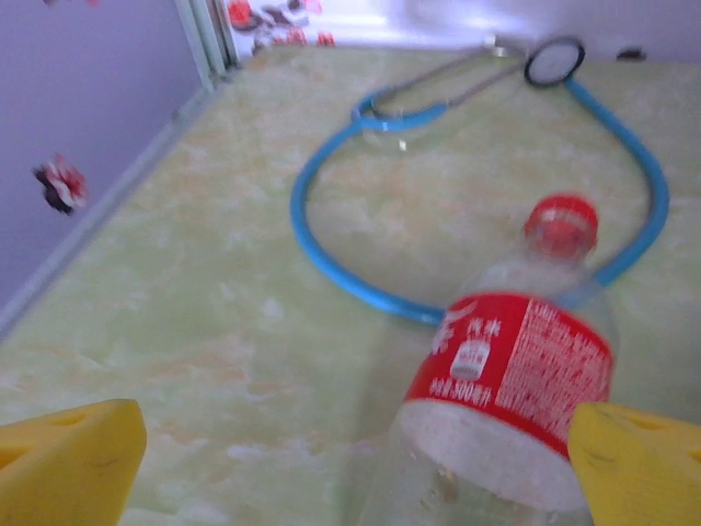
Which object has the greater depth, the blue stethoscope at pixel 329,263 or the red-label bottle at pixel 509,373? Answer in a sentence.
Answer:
The blue stethoscope is further away.
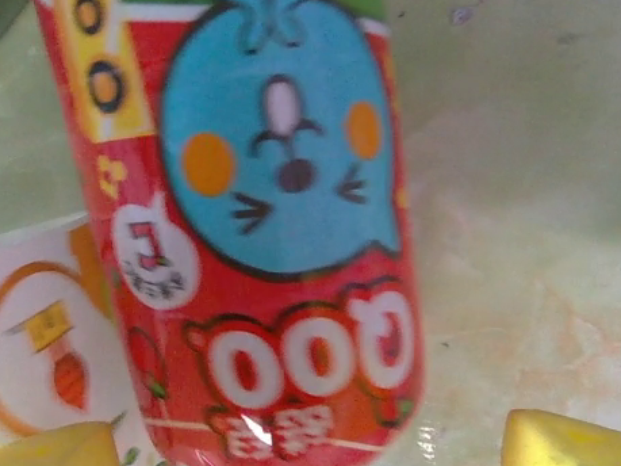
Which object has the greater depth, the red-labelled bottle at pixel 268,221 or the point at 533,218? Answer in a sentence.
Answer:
The point at 533,218 is further away.
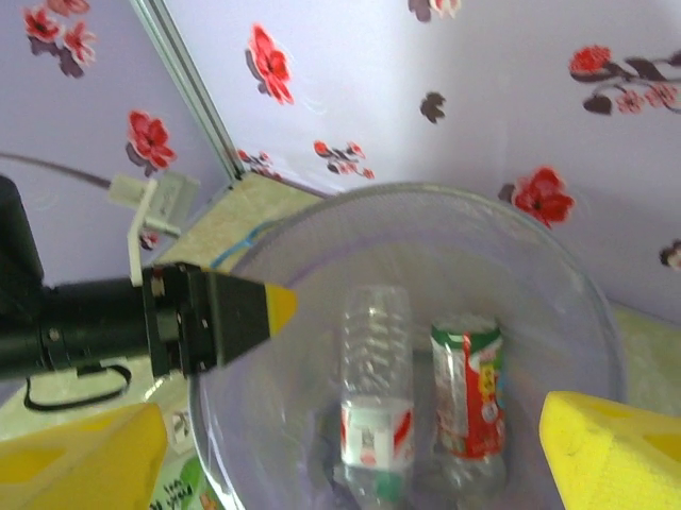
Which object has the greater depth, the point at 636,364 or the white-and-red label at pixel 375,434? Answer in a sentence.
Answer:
The point at 636,364 is further away.
